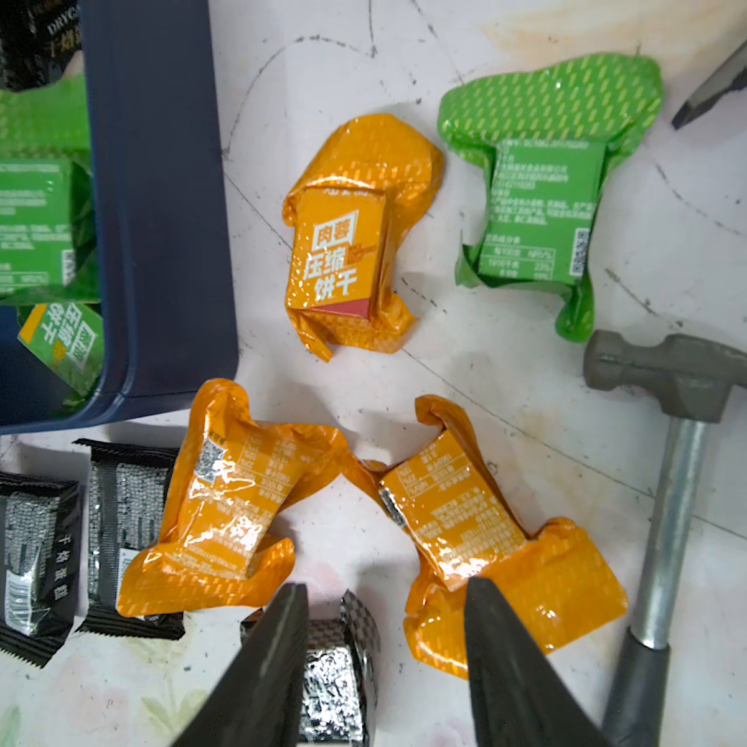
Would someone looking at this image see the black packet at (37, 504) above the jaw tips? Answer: Yes.
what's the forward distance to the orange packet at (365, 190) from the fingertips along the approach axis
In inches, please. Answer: It's 3.8 in.
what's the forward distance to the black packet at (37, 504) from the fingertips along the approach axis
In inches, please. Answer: It's 3.1 in.
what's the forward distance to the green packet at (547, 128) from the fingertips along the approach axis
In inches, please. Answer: It's 3.6 in.
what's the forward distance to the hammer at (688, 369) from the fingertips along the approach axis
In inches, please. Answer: It's 1.8 in.
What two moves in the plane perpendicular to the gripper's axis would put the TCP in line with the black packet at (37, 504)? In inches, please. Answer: Aligning the claw with the black packet at (37, 504) in the gripper's own frame takes 6.2 in to the left and 1.9 in down.
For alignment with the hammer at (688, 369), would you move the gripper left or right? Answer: The hammer at (688, 369)? right.
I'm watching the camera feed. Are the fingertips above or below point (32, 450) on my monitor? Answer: The fingertips appear below point (32, 450) in the picture.
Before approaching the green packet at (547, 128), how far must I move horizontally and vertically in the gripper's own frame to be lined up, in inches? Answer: You'd move 2.1 in to the right and 3.6 in up.
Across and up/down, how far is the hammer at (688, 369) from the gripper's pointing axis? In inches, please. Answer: To center the hammer at (688, 369) on the tool axis, the gripper moves 3.5 in to the right and 1.3 in up.
